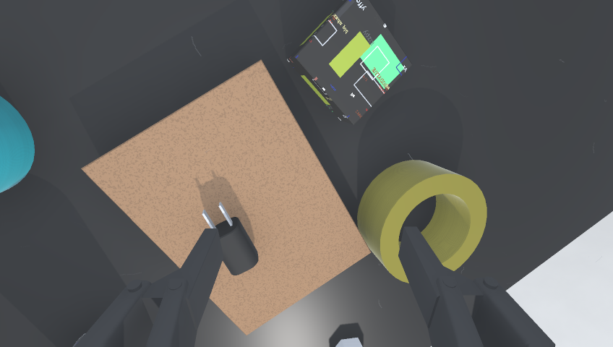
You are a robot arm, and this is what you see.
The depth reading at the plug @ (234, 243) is 0.200 m.
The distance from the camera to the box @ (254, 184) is 0.216 m.
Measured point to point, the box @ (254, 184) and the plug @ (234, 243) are 0.046 m apart.
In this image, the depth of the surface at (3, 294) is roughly 0.223 m.
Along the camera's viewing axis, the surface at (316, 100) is 0.239 m out.
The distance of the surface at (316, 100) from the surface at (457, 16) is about 0.150 m.
